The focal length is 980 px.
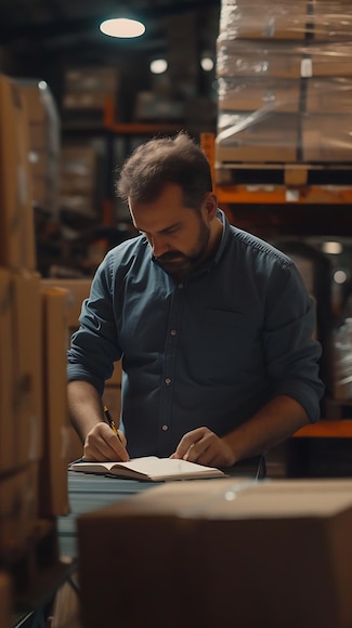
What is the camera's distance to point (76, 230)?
33.1ft

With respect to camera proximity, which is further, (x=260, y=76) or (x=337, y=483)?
(x=260, y=76)

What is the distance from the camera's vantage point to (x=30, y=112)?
6.89 meters

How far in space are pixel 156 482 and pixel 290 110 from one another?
2.13 metres

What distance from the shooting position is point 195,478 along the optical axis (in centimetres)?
284

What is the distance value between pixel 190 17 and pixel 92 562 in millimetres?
10019

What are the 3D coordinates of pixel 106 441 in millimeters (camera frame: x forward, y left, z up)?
(3152, 223, -409)

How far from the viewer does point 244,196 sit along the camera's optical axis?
4.41m

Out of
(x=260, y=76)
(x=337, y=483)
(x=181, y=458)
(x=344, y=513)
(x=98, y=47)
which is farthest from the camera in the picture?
(x=98, y=47)

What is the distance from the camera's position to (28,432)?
5.50ft

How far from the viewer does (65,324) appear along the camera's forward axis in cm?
194

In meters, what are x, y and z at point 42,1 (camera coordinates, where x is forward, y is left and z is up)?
(11.91, 1.62, 3.80)

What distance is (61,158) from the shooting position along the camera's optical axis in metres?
10.6

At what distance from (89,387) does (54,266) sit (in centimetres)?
333

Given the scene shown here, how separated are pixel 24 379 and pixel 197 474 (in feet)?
4.18

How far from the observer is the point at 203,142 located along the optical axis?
4593mm

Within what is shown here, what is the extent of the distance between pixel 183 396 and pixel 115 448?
20.1 inches

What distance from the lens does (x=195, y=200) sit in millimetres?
3535

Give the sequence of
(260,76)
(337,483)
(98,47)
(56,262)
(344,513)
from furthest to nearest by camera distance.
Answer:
(98,47) → (56,262) → (260,76) → (337,483) → (344,513)

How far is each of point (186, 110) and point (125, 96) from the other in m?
1.53

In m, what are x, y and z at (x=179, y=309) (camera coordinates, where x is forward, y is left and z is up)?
(3.59, -0.01, 0.02)

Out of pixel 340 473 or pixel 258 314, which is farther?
pixel 340 473
